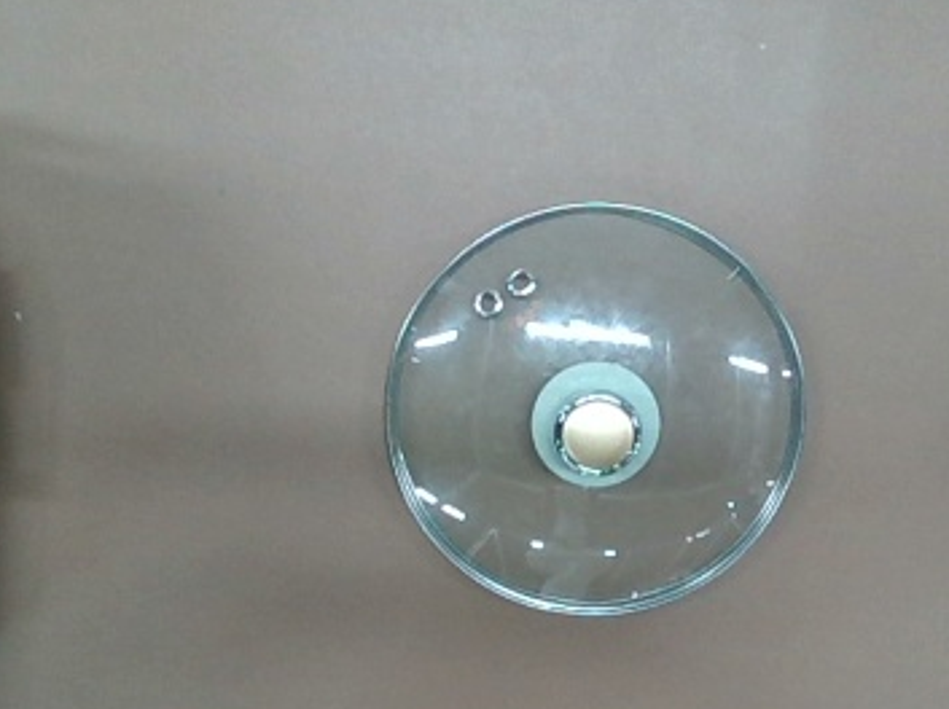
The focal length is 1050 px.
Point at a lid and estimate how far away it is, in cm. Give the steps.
Location: (595, 371)
Edges: (388, 409), (802, 409)
Size in the image = 802 − 388 = 414 px
Actual size ≈ 23.6 cm
Depth = focal length × actual size ÷ size in the image = 1050 × 23.6 ÷ 414 = 59.9 cm
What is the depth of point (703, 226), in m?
0.576
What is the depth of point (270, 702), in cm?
63.6
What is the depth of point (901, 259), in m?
0.577
